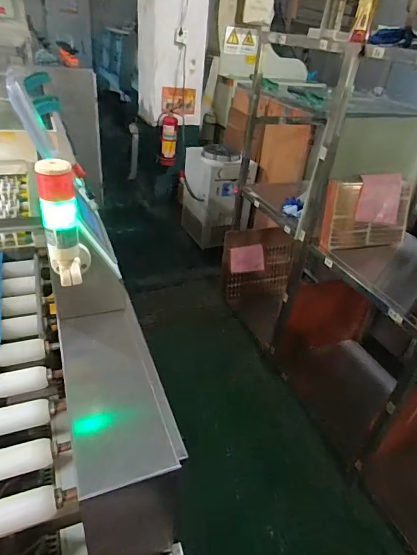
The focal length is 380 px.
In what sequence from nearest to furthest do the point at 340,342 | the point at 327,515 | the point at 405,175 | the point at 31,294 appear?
the point at 31,294 → the point at 327,515 → the point at 405,175 → the point at 340,342

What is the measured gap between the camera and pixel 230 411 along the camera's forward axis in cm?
184.0

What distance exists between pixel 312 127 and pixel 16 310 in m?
2.01

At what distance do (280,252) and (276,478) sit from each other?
1.37 m

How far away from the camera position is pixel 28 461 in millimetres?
592

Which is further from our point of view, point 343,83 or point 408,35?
point 343,83

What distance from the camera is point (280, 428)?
171.9 centimetres

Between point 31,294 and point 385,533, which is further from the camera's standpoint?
point 385,533

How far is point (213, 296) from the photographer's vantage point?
264.2cm

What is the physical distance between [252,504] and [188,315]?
1350 millimetres

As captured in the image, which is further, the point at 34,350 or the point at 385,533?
the point at 385,533

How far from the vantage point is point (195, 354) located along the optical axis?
104.82 inches

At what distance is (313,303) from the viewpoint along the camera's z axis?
86.36 inches

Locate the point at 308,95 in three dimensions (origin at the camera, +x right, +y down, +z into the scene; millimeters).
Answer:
(603, -1093, 2314)

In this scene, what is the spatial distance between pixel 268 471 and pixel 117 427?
1.28 m

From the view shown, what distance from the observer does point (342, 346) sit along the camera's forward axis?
2.28 metres

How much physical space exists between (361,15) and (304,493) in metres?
1.81

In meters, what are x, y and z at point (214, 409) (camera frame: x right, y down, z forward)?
(0.031, 0.642, 1.858)

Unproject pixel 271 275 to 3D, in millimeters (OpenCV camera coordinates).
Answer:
(416, -14, 2550)

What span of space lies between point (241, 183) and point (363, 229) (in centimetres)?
73.1

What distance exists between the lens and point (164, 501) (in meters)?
0.73

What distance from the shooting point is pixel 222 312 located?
8.463 ft

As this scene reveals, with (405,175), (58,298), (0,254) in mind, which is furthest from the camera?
(405,175)
